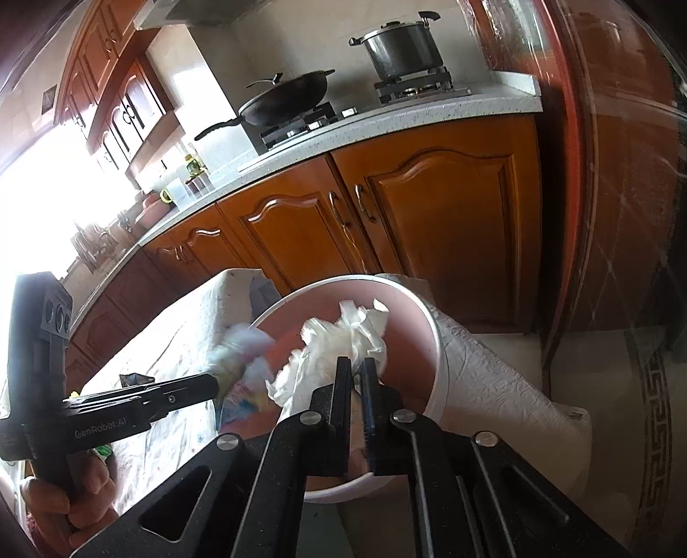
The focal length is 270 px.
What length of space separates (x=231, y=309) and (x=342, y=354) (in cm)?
30.5

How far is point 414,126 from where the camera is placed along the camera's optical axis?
1.483ft

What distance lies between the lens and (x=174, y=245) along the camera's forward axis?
1083 millimetres

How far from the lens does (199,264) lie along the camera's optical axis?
1.11 m

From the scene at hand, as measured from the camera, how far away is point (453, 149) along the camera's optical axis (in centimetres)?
45.8

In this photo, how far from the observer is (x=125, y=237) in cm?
139.7

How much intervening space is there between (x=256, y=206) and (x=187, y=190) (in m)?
0.99

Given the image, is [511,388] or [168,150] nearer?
[511,388]

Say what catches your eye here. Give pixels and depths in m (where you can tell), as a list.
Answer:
- pot [401,46]
- white crumpled tissue [345,339]: 0.126 m
- wok [288,97]: 0.679 m

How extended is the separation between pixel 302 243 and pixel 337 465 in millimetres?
762

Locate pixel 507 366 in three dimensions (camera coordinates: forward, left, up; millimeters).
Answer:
(337, -250, -130)

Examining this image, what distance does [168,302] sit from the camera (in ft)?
4.52

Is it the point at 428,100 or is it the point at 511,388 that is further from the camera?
the point at 428,100

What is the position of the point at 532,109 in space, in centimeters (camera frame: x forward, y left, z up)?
(31.0, -32.4, 30.5)

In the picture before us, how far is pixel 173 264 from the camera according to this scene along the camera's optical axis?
121.4 cm

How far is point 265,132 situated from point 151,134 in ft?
2.71

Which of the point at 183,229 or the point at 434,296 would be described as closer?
the point at 434,296

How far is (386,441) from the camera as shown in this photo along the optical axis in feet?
0.22
